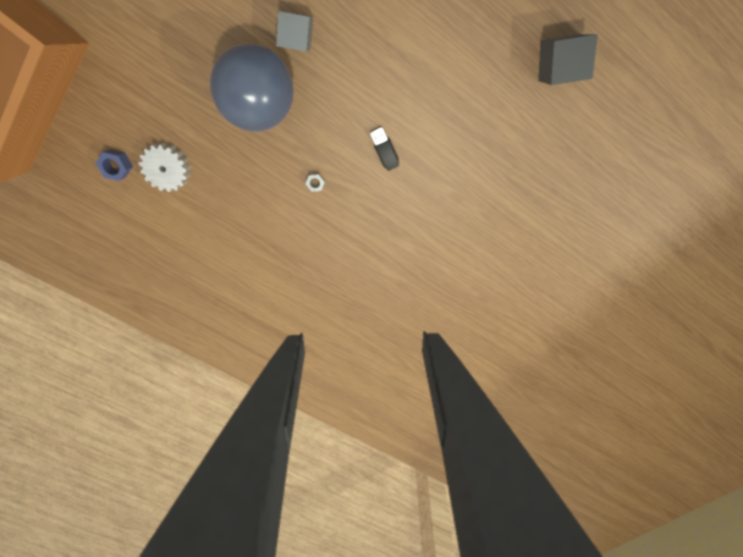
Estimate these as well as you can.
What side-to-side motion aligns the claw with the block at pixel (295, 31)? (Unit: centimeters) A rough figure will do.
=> 5 cm left
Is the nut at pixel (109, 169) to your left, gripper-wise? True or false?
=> true
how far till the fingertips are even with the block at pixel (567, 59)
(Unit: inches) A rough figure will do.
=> roughly 10 in
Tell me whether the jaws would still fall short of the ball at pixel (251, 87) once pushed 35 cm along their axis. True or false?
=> false
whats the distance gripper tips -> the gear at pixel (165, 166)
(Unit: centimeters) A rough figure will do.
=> roughly 35 cm
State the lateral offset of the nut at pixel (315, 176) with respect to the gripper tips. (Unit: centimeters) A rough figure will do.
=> 4 cm left
